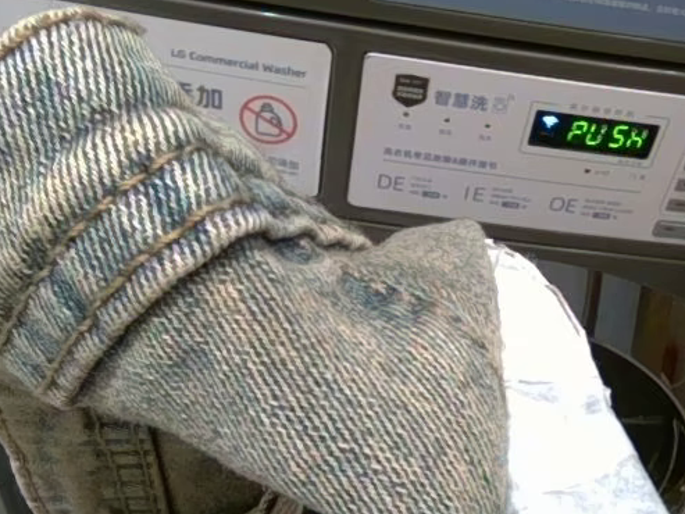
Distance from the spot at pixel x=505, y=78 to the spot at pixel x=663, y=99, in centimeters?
9 cm
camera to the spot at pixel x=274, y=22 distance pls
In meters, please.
0.48 m
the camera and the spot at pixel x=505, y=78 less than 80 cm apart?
yes
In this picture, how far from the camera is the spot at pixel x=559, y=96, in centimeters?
49 cm
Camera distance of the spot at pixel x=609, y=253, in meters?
0.57 m
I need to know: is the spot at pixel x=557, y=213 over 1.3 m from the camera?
no
